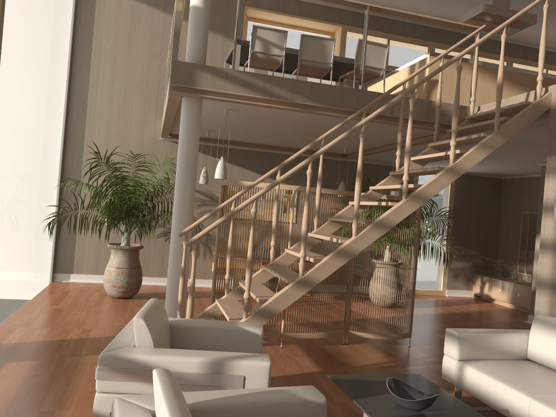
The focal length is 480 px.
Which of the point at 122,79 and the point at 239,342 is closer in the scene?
the point at 239,342

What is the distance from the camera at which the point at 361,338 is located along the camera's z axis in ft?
18.0

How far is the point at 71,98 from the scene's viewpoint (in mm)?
7496

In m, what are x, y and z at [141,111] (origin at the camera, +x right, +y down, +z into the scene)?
(-2.20, -1.57, 7.77)

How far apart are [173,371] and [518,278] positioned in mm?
8203

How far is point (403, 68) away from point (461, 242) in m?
3.99

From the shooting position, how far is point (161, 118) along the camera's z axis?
309 inches

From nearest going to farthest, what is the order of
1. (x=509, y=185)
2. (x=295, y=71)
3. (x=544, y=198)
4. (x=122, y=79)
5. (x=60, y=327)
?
(x=544, y=198)
(x=60, y=327)
(x=295, y=71)
(x=122, y=79)
(x=509, y=185)

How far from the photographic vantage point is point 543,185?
720 cm

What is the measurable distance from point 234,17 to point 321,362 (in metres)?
6.03

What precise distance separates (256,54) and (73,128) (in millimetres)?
3524

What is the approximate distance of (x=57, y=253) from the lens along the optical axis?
7480 millimetres

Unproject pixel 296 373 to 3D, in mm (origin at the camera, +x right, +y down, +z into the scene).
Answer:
(160, 1412, 4125)

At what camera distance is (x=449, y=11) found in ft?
27.7

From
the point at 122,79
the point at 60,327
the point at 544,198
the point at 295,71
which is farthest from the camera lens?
the point at 122,79

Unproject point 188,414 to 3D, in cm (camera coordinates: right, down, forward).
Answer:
(-28, 64, 149)

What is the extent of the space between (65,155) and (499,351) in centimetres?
657

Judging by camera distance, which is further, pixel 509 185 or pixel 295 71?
pixel 509 185

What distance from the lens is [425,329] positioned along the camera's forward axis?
245 inches

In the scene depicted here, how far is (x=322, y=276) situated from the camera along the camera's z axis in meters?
3.79

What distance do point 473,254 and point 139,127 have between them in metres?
6.67

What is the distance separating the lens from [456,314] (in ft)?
24.5

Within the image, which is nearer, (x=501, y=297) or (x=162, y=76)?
(x=162, y=76)
